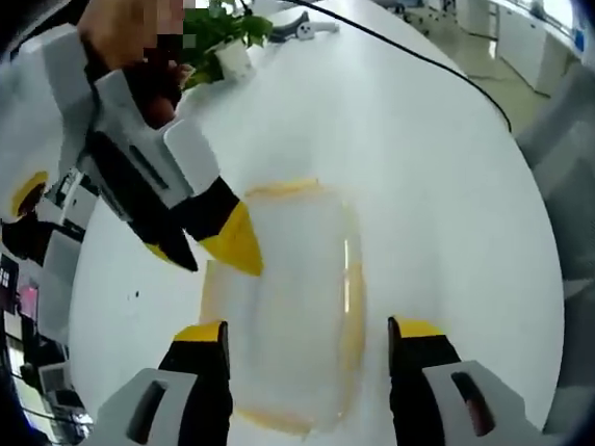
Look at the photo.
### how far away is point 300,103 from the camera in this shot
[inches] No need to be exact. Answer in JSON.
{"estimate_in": 13}

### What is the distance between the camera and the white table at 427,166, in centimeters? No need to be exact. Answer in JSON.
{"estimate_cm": 21}

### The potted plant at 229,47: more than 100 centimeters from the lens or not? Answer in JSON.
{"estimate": false}

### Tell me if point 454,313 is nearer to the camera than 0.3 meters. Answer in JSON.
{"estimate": true}

